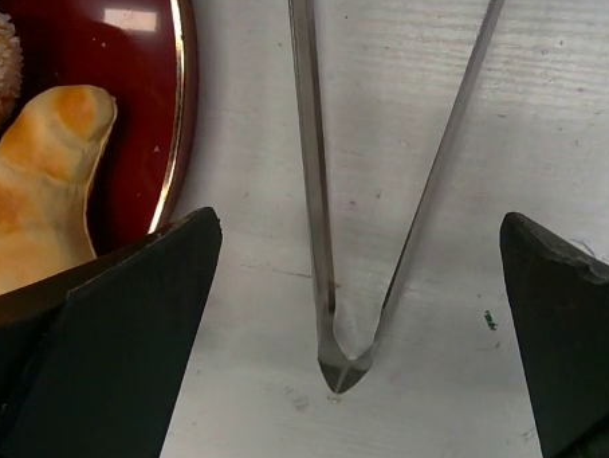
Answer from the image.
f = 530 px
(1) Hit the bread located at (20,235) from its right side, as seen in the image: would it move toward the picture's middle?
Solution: no
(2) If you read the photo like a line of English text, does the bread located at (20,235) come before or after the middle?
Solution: before
